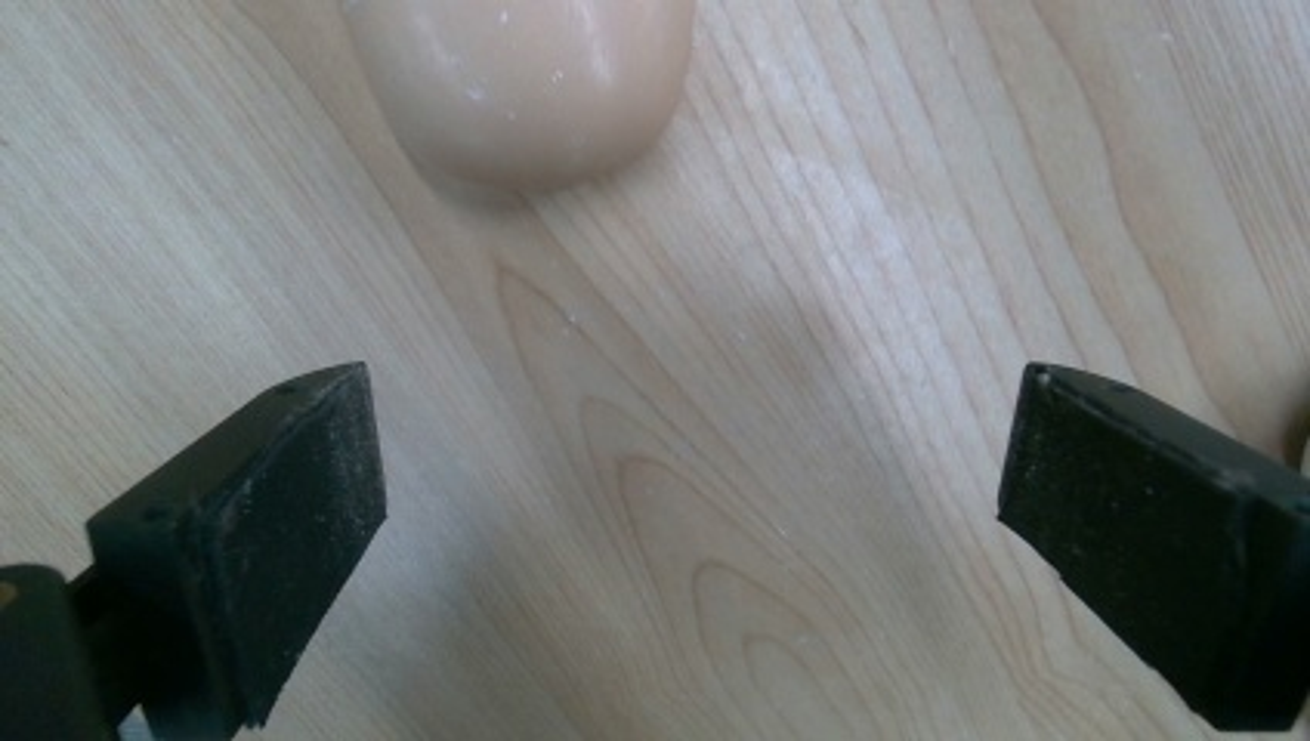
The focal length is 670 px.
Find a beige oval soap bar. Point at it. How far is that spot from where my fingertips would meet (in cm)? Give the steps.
Where the fingertips would meet: pixel (707, 409), depth ≈ 11.2 cm
Beige oval soap bar: pixel (526, 84), depth ≈ 10.1 cm
Forward = object depth - fingertip depth = 10.1 - 11.2 = -1.1 cm
Right of the fingertips ≈ -2.8 cm
Down from the fingertips ≈ -5.0 cm
Straight-line distance = √(forward² + right² + down²) = √((-1.1)² + (-2.8)² + (-5.0)²) = 5.8 cm
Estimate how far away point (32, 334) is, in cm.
13.1
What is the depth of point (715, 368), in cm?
13.7
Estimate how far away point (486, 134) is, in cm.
10.5
